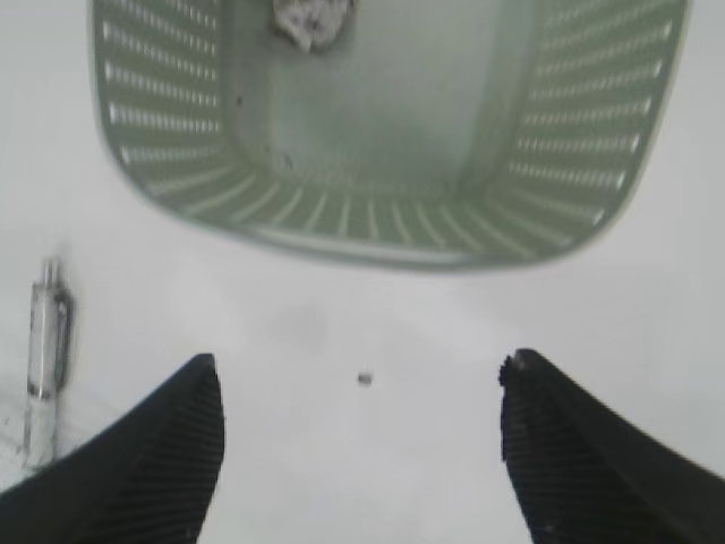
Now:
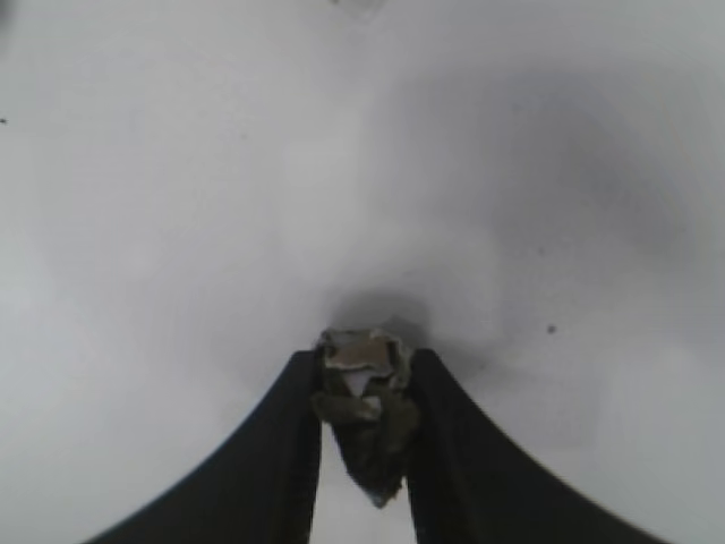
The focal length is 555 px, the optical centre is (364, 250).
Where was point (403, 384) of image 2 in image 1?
on the gripper
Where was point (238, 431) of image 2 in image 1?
on the gripper
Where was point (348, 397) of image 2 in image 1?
moved
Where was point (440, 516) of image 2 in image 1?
on the gripper
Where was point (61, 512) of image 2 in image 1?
out of view
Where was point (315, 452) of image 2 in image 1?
on the gripper
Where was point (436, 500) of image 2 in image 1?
on the gripper
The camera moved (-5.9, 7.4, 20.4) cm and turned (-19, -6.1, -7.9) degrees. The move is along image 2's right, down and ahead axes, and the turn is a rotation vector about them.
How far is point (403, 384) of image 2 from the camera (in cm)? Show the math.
Same point in image 1: it moves with the camera, so can't triangulate
Depth by eye ≈ 9.4 cm
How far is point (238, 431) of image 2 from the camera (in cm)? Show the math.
Same point in image 1: it moves with the camera, so can't triangulate
Depth by eye ≈ 8.6 cm
